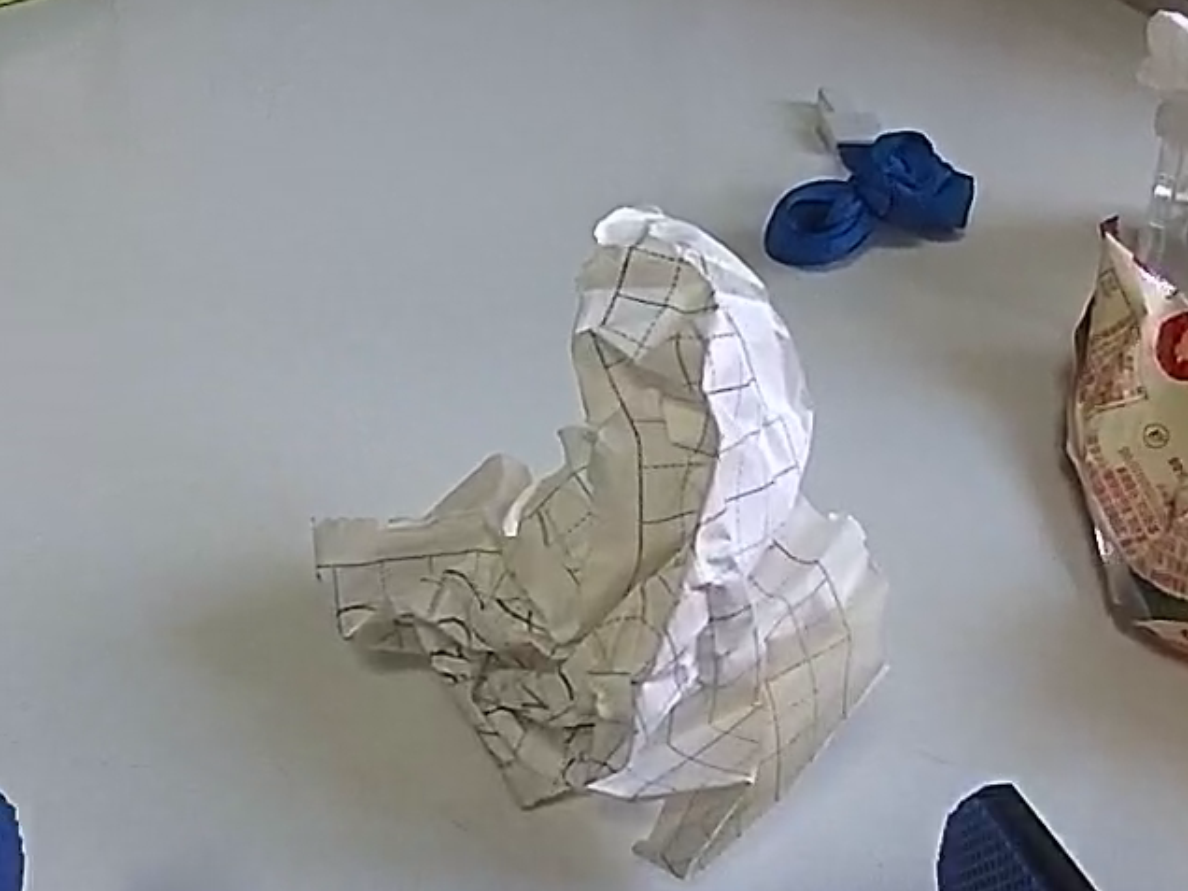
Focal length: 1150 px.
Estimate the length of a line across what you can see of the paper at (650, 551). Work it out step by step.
Physical size ≈ 6.8 cm
Edges: (480, 735), (804, 386)
Size in the image = √((804 - 480)² + (735 - 386)²) = 476 px
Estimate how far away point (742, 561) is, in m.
0.136
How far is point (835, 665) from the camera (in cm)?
14.9
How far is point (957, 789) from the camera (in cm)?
16.5
